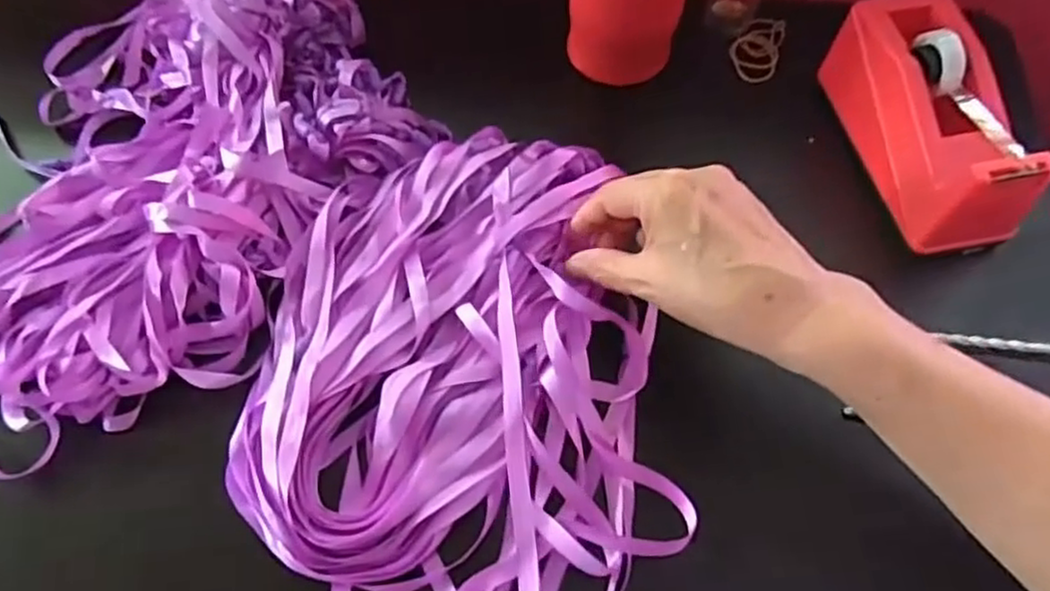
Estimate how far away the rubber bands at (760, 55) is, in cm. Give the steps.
Endpoints: (758, 18), (757, 84)
Physical size ≈ 4.7 cm
Size in pixels = √((758 − 757)² + (84 − 18)²) = 66 px
Focal length ≈ 710 px
Distance from the camera = focal length × physical size / size in pixels = 710 × 4.7 / 66 = 50.6 cm
